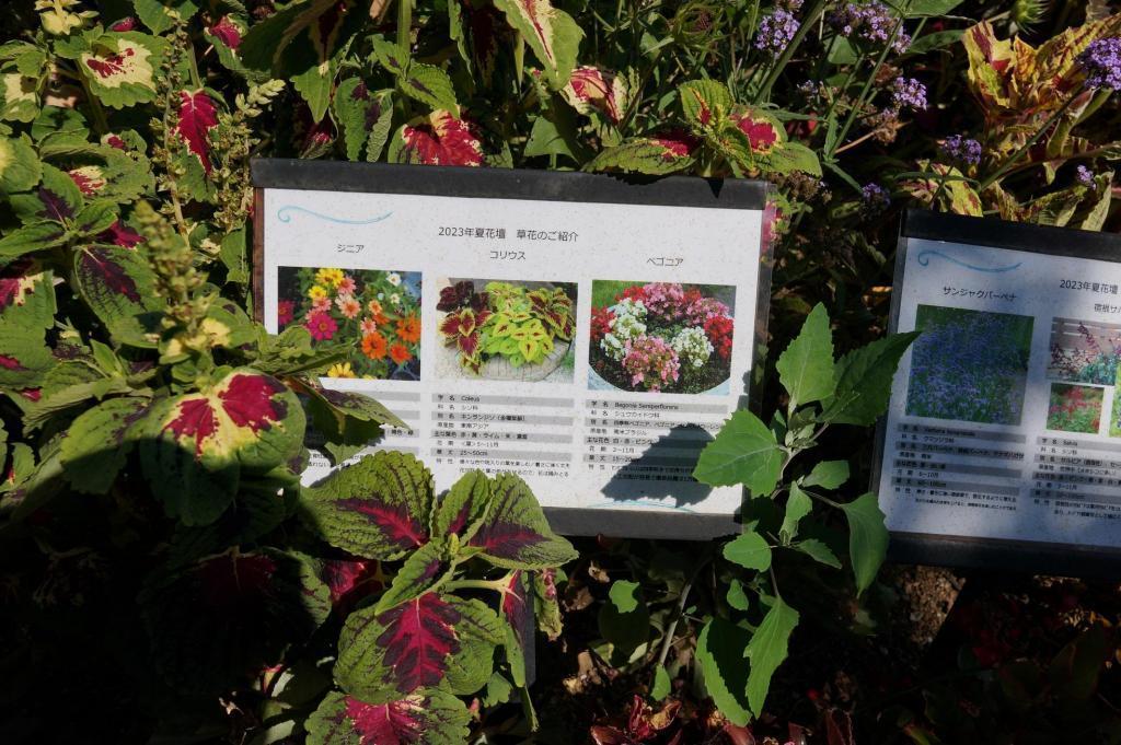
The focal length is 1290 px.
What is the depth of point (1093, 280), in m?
0.798
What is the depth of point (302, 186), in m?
0.763
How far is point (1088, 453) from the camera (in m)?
0.798
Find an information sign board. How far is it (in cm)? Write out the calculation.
Location: (530, 322)
Opposite edges: (257, 228), (746, 398)
Size in the image = sqrt((746 - 257)**2 + (398 - 228)**2) = 518 px
Actual size ~ 31.0 cm
Depth = focal length * actual size / size in the image = 1290 * 31.0 / 518 = 77.2 cm
